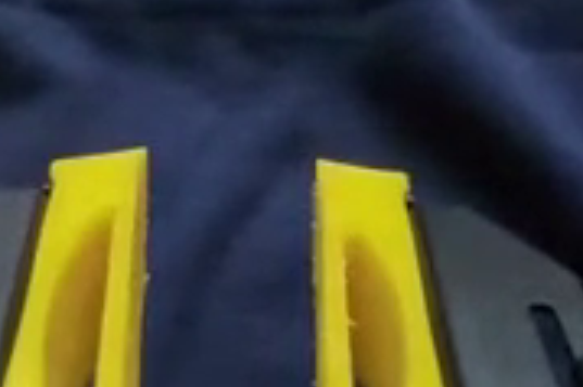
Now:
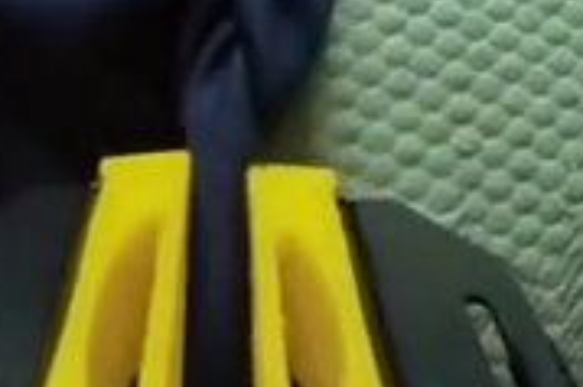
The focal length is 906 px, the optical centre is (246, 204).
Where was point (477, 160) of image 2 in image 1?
out of view
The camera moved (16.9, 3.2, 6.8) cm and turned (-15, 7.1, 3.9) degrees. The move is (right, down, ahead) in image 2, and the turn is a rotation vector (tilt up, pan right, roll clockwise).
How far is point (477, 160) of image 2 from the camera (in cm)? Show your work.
Match in image 1: out of view, so can't triangulate
Depth by eye ~ 22.1 cm
